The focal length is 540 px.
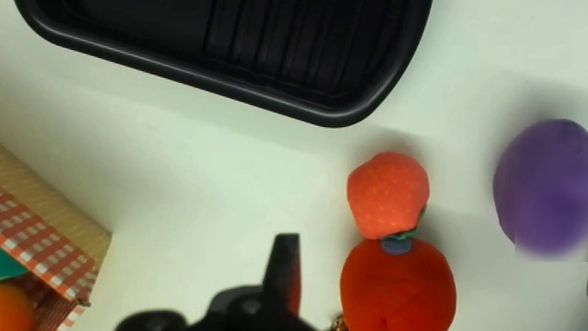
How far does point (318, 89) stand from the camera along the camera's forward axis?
36.6 cm

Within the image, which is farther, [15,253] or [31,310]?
[31,310]

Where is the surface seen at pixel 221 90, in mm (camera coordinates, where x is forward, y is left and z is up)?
(352, 46, 48)

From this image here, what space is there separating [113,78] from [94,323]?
20.1cm

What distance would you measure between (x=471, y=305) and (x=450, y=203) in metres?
0.086

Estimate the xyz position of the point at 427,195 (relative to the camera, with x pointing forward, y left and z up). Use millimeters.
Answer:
(350, -89, -20)

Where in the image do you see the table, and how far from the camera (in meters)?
[197, 173], 0.399 meters

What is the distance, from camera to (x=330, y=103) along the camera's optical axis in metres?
0.349

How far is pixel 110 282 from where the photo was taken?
0.434 metres

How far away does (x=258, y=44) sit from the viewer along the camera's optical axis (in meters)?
0.364

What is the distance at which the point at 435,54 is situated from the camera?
35.3 centimetres

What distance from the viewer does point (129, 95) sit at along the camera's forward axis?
1.275 ft

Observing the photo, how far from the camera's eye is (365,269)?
341mm

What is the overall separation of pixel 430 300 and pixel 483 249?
3.42 inches

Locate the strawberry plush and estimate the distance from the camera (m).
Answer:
[388,194], 0.337 m

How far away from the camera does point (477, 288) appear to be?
1.301 ft

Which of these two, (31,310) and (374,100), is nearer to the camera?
(374,100)

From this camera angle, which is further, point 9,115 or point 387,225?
point 9,115

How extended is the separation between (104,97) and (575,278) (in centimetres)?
36.6
